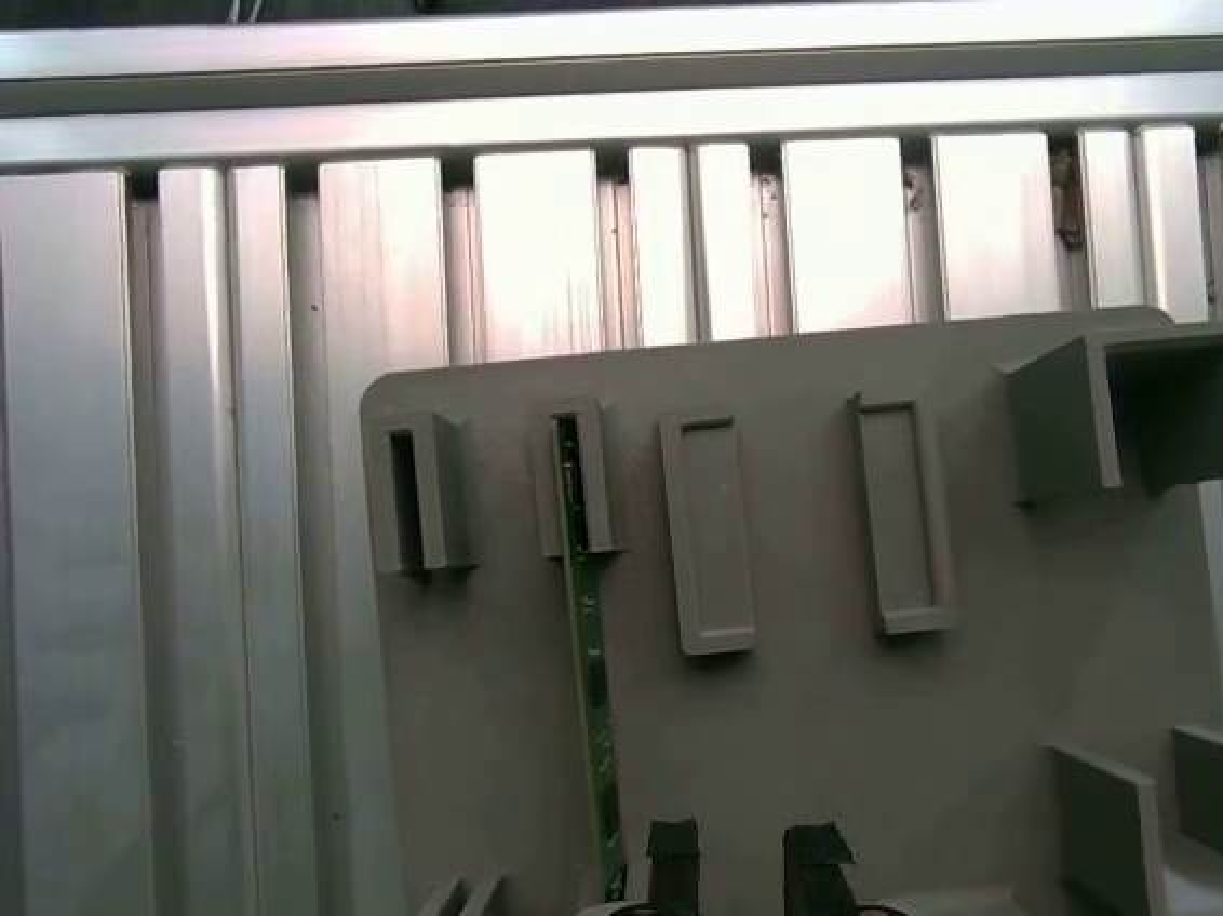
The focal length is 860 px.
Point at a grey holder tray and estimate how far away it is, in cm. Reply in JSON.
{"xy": [852, 638], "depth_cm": 21.0}
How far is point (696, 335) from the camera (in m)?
0.219
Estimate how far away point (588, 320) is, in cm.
21.8
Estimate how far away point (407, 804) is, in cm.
20.6
